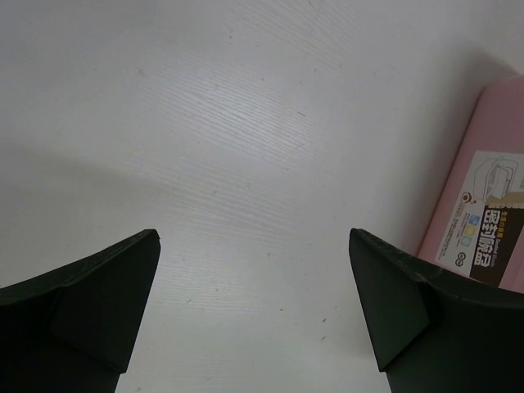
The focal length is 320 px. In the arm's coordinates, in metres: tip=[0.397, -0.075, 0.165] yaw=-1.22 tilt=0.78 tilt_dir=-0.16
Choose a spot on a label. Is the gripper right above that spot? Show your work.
Label: pixel (483, 213)
Where the gripper would land: (183, 186)
Gap right in the image ~ 0.331 m
Gap up in the image ~ -0.049 m
Image right, in the arm's axes = (cos(yaw), sin(yaw)) = (cos(-1.22), sin(-1.22)) = (0.344, -0.939)
Image up, in the arm's axes = (-sin(yaw), cos(yaw)) = (0.939, 0.344)
Move = gap right * image right + gap up * image up = 0.331 * (0.344, -0.939) + (-0.049) * (0.939, 0.344) = (0.068, -0.328) m
Target = tip + move = (0.397, -0.075) + (0.068, -0.328) = (0.465, -0.403) m
Length of the move = sqrt(0.068**2 + (-0.328)**2) = 0.335 m
Lined up (within 0.02 m)? 0.335 >= 0.02, so no
